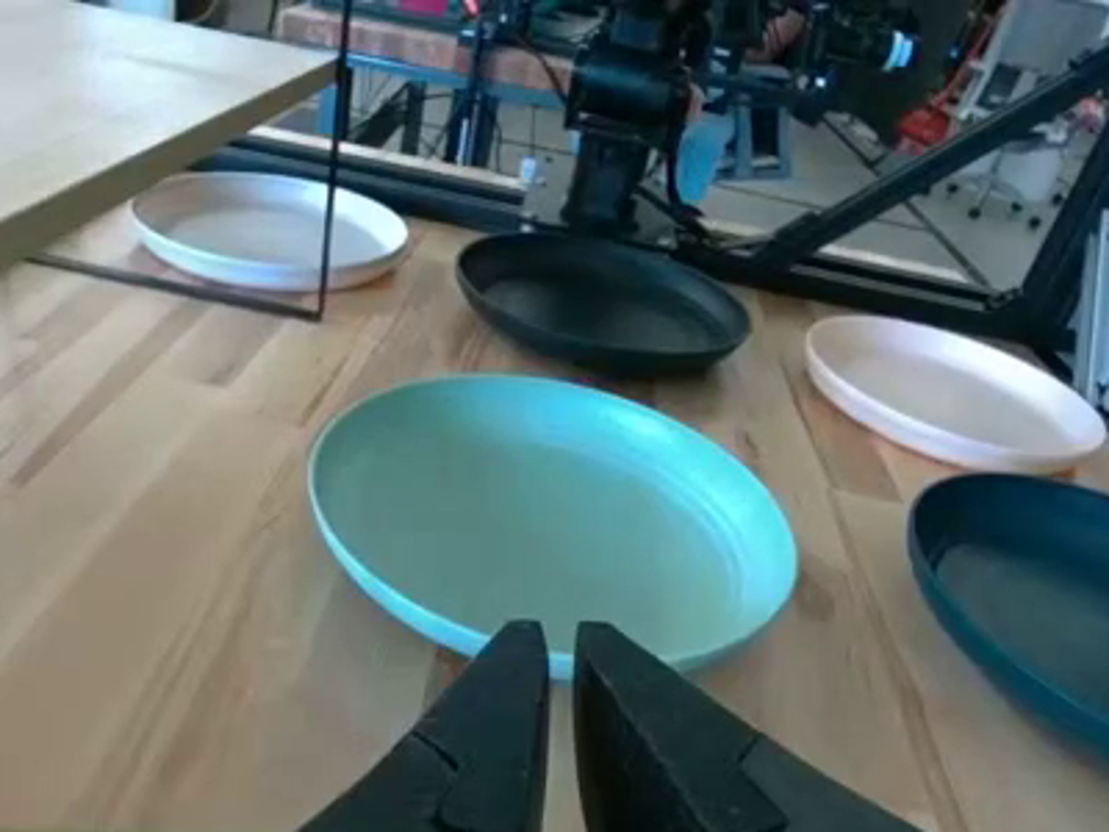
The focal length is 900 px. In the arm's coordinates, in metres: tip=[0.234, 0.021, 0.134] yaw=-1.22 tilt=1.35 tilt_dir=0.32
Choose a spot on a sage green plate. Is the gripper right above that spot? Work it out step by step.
Sage green plate: at (547, 514)
Where the gripper would land: below the picture
Offset right in the picture ≈ 0.036 m
Offset up in the picture ≈ 0.247 m
Picture right, in the arm's axes = (cos(yaw), sin(yaw)) = (cos(-1.22), sin(-1.22)) = (0.344, -0.939)
Picture up, in the arm's axes = (-sin(yaw), cos(yaw)) = (0.939, 0.344)
Move = offset right × picture right + offset up × picture up = 0.036 × (0.344, -0.939) + 0.247 × (0.939, 0.344) = (0.244, 0.051) m
Target = tip + move = (0.234, 0.021) + (0.244, 0.051) = (0.478, 0.072) m
Length of the move = √(0.244² + 0.051²) = 0.249 m
Lined up (within 0.02 m)? 0.249 ≥ 0.02, so no
